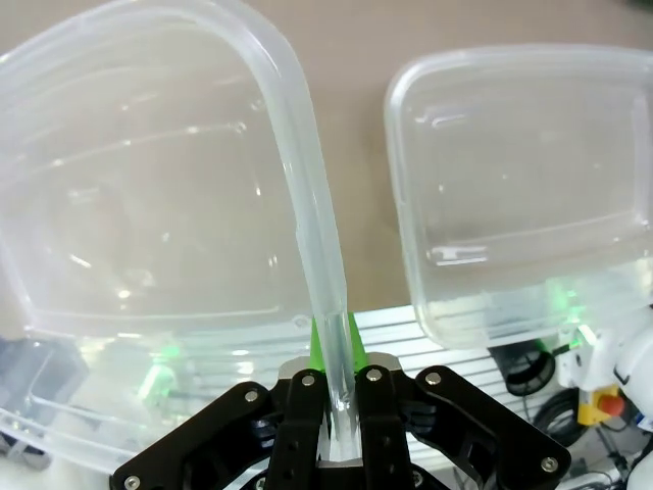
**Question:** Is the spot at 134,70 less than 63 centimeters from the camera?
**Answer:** yep

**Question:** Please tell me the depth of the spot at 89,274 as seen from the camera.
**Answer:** approximately 35.9 centimeters

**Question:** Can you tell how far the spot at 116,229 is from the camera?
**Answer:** approximately 33.5 centimeters

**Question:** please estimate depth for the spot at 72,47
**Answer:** approximately 26.7 centimeters

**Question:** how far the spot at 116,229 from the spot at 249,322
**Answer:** approximately 16.7 centimeters

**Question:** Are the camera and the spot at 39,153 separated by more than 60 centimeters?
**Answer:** nope

